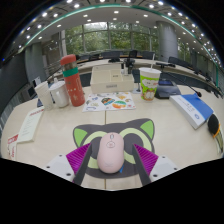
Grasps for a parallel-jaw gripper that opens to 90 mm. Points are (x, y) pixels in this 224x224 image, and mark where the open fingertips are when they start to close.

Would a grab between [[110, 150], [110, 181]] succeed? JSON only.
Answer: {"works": false, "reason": "finger_hits_object"}

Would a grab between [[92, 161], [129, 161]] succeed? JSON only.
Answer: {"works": true}

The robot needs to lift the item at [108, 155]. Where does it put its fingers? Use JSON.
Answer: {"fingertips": [[95, 153], [128, 154]]}

